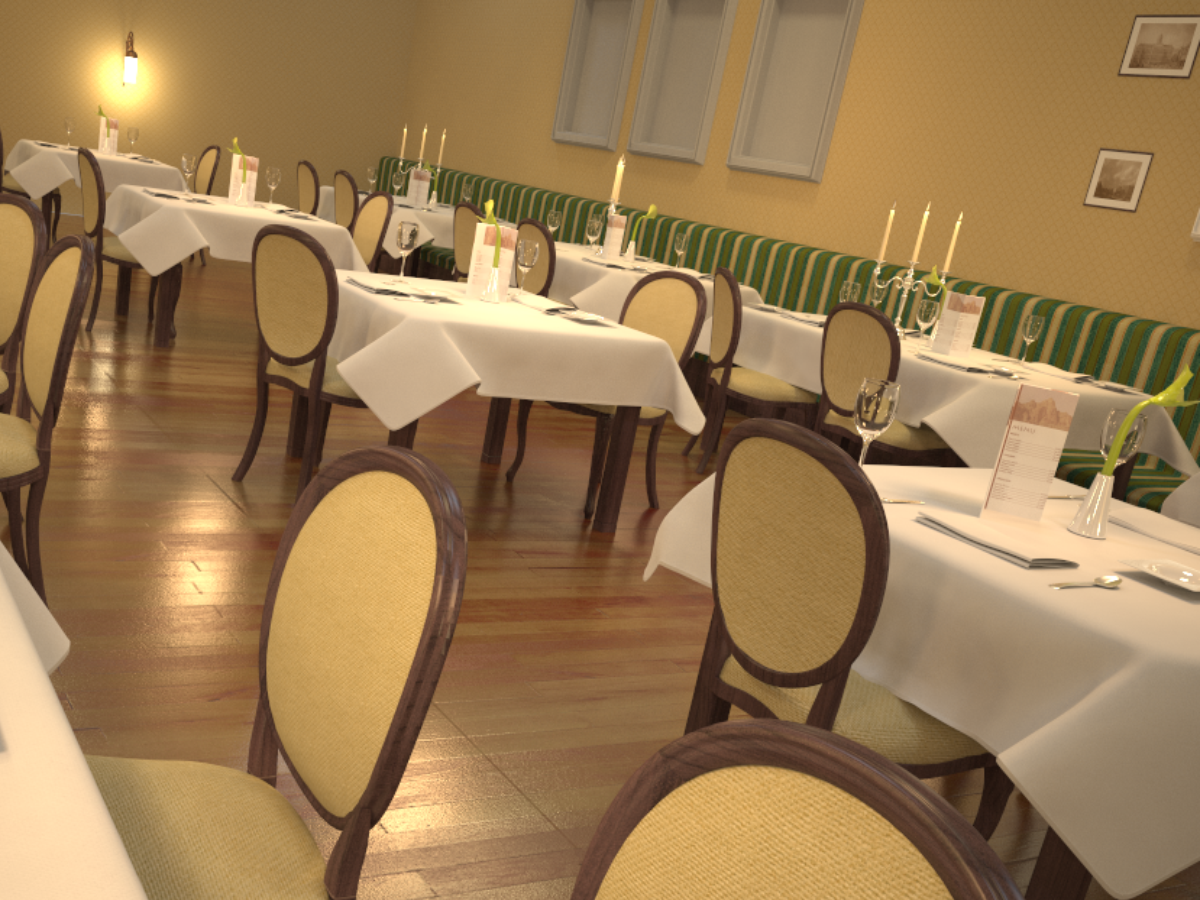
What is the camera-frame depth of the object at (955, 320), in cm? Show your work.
Edge pixels: (966, 294), (949, 354)
True span parallel to the image plane ≈ 28.1 cm
Apparent span = √((966 − 949)² + (354 − 294)²) = 62 px
Focal length ≈ 1280 px
Depth = focal length × true span ÷ apparent span = 1280 × 28.1 ÷ 62 = 580.1 cm
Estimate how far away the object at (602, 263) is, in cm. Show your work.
Edge pixels: (582, 256), (626, 268)
True span parallel to the image plane ≈ 26.6 cm
Apparent span = √((626 − 582)² + (268 − 256)²) = 46 px
Depth = focal length × true span ÷ apparent span = 1280 × 26.6 ÷ 46 = 740.2 cm
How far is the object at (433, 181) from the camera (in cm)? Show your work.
Edge pixels: (435, 166), (430, 205)
True span parallel to the image plane ≈ 32.5 cm
Apparent span = √((435 − 430)² + (205 − 166)²) = 39 px
Depth = focal length × true span ÷ apparent span = 1280 × 32.5 ÷ 39 = 1066.7 cm
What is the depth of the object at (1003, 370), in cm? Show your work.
Edge pixels: (977, 366), (1024, 371)
True span parallel to the image plane ≈ 20.1 cm
Apparent span = √((1024 − 977)² + (371 − 366)²) = 47 px
Depth = focal length × true span ÷ apparent span = 1280 × 20.1 ÷ 47 = 547.4 cm
